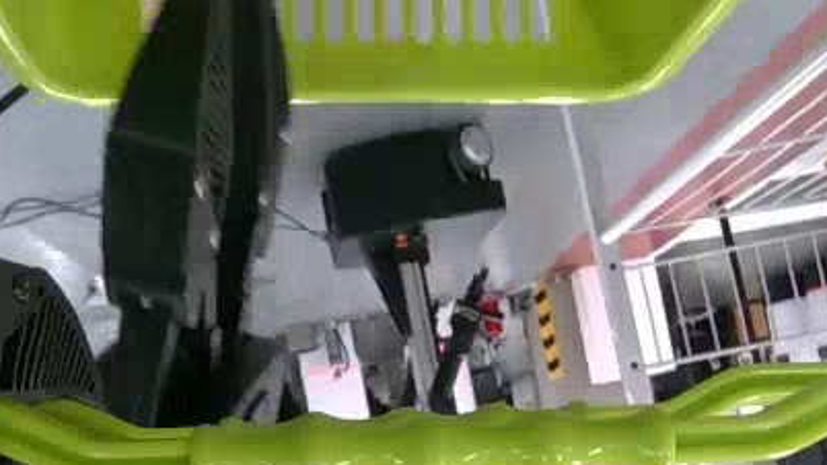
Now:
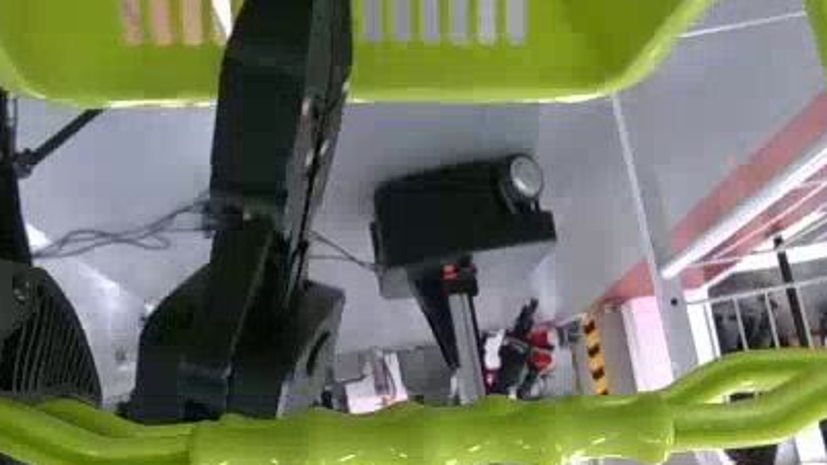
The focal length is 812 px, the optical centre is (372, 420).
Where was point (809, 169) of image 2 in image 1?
[731, 140]
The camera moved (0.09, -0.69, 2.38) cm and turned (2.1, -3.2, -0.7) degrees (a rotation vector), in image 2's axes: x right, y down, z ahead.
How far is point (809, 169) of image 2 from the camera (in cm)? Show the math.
Match in image 1: (731, 140)
Lens distortion: small
With the camera's turn undone = (731, 140) rotated by (-2.1, 3.2, 0.7) degrees = (785, 171)
Shift in x = 785 − 809 = -24 px
Pixels from centre = 785 − 372 = 413 px
Depth = (focal length × move right − pixels from centre × move ahead) / shift = (812 × 0.09 − 413 × 2.38) / (-24) = (73.08 − 982.94) / (-24) = -909.86 / (-24) = 37.9 cm
